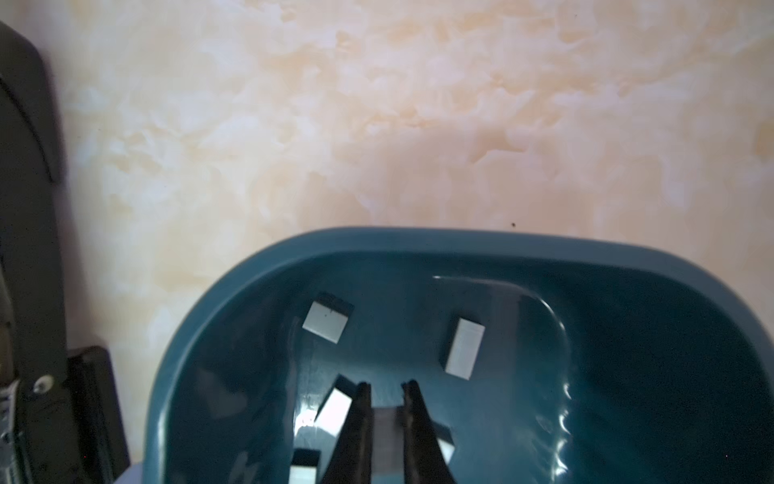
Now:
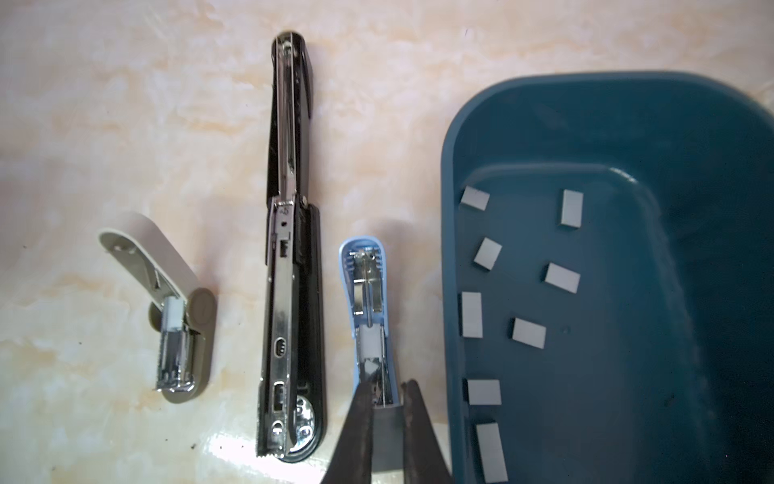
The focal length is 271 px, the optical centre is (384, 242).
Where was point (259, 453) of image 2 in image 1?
out of view
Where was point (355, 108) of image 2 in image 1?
[146, 153]
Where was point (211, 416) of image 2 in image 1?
out of view
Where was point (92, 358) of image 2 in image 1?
out of view
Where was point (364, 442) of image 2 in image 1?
on the gripper
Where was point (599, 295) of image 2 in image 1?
[507, 457]
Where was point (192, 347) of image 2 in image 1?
out of view
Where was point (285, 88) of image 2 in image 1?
out of view
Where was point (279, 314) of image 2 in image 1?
out of view
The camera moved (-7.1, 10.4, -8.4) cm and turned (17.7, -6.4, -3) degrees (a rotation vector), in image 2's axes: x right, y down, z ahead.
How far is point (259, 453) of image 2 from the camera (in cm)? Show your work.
Same point in image 1: out of view, so can't triangulate
Depth by eye ≈ 13.2 cm
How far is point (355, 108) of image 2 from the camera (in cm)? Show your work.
Same point in image 1: (146, 153)
Lens distortion: small, but non-square pixels can throw off triangulation
Depth by eye ≈ 22.9 cm
